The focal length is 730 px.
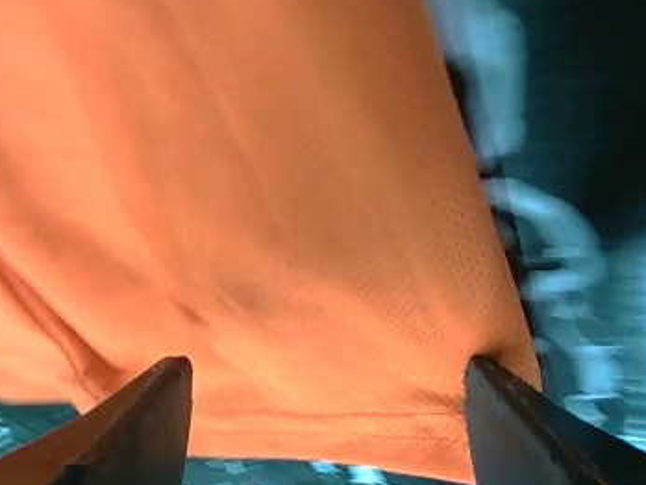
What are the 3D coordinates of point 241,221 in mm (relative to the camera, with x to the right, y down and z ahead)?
(-15, -4, 136)

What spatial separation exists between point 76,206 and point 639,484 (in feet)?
0.392

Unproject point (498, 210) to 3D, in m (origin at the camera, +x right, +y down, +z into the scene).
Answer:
(0.029, -0.005, 0.118)

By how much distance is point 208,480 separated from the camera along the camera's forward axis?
0.812 ft

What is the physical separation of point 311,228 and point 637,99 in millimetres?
58

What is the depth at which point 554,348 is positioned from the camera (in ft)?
0.449

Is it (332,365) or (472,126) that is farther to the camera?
(332,365)

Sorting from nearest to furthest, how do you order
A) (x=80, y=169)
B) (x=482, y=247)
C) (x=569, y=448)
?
(x=569, y=448) → (x=482, y=247) → (x=80, y=169)

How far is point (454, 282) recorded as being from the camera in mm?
129

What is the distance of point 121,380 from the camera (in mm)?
195

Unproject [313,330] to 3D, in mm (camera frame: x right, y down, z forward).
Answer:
(-2, 18, 149)

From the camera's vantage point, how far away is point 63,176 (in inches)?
5.86

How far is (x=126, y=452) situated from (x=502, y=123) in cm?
7.2

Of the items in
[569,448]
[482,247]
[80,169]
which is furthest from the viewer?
[80,169]

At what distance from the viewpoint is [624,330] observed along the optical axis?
0.127 m

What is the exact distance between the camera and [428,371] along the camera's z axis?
0.146 meters

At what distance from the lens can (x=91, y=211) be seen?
0.153 meters

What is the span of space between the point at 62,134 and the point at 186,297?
4.3 cm

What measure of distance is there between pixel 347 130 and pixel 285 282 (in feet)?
0.131

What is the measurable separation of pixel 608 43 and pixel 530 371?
0.071m

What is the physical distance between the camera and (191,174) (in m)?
0.134

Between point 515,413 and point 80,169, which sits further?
point 80,169

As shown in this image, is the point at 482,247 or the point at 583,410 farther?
the point at 583,410
